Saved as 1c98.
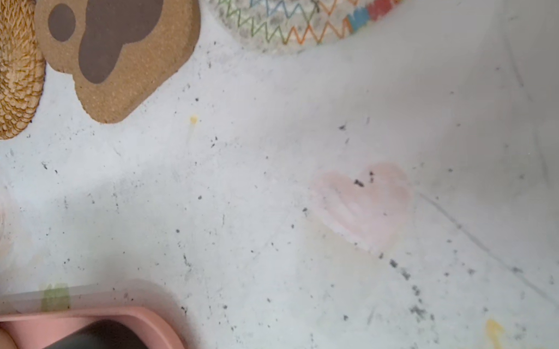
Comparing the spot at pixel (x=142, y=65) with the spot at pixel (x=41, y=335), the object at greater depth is the spot at pixel (x=41, y=335).
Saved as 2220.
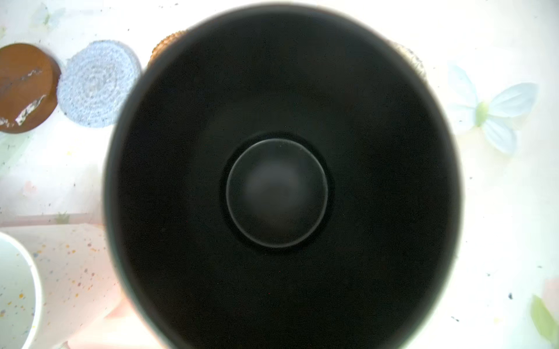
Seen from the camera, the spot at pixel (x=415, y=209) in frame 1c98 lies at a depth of fourteen centimetres.
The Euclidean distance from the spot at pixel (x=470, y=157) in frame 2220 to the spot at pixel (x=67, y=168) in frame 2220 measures forty-six centimetres.
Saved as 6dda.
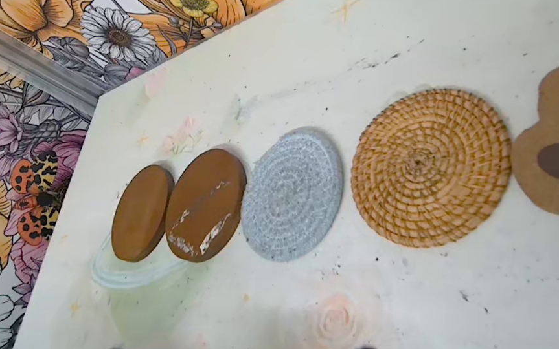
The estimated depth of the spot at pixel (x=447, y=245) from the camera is twenty-eight centimetres.
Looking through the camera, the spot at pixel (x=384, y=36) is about thirty-seven centimetres away.
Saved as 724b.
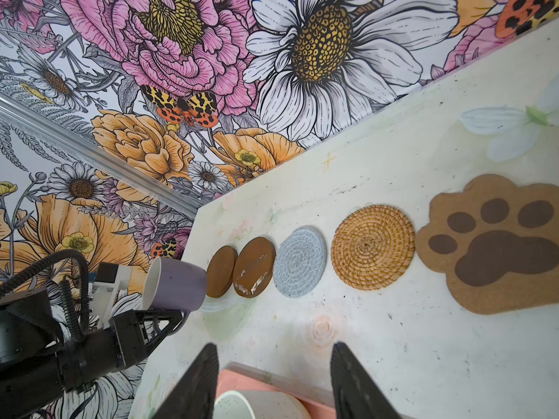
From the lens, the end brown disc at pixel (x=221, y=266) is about fifty-one centimetres away.
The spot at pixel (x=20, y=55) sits forty-six centimetres from the camera.
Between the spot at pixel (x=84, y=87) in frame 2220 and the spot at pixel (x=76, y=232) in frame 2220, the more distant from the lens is the spot at pixel (x=84, y=87) in frame 2220.
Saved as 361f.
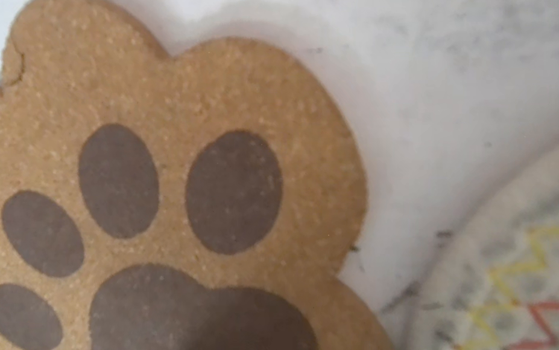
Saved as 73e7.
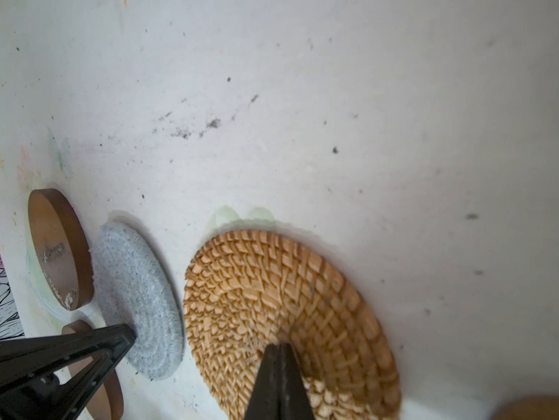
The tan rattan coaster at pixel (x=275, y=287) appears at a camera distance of nine centimetres.
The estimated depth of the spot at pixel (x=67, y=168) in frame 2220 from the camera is twenty-three centimetres.
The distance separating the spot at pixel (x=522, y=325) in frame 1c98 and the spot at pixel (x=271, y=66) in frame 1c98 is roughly thirteen centimetres.
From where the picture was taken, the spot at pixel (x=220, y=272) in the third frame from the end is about fifty centimetres away.
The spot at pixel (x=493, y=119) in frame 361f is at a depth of eight centimetres.
